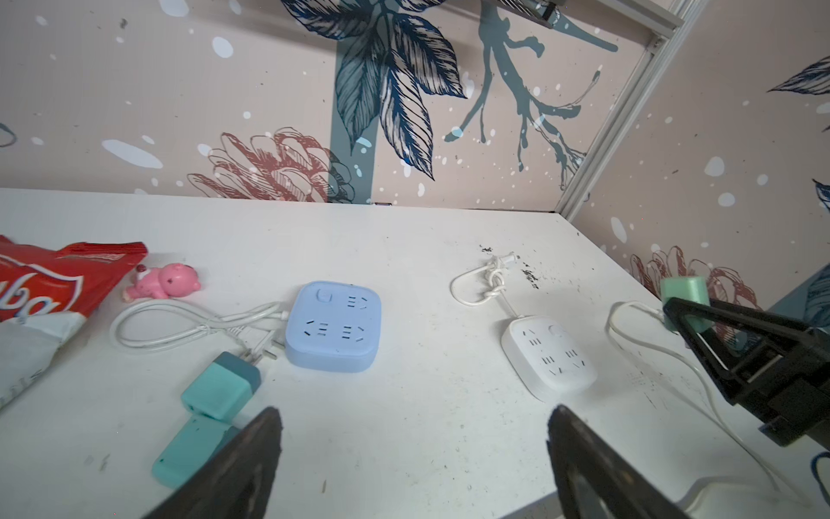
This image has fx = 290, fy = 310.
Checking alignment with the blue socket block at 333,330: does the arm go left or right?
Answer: Left
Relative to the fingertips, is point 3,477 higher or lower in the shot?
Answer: Lower
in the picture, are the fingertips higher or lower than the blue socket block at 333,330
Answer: Lower
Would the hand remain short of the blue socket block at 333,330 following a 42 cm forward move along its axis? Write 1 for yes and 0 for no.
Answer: 0
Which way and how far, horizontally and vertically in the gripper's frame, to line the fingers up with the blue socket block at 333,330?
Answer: Left: 8.2 cm and down: 12.0 cm
